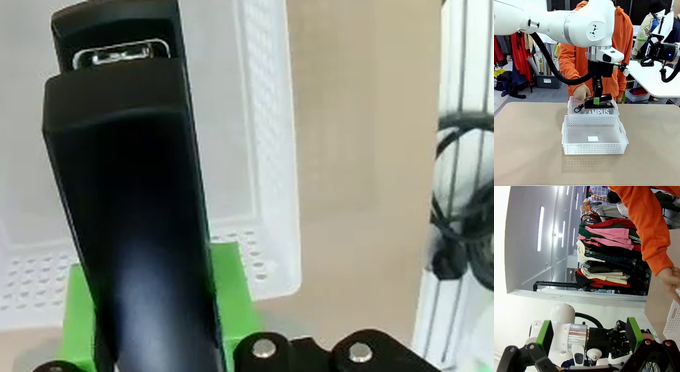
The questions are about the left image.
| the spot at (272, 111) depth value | 33.6 cm |
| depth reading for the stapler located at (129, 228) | 11.5 cm |
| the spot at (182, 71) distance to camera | 10.9 cm |
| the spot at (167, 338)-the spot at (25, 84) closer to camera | the spot at (167, 338) |
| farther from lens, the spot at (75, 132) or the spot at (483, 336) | the spot at (483, 336) |
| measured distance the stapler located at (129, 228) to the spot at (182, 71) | 3.2 cm |
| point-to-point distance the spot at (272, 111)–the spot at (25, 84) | 15.7 cm |
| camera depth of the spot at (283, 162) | 34.2 cm |
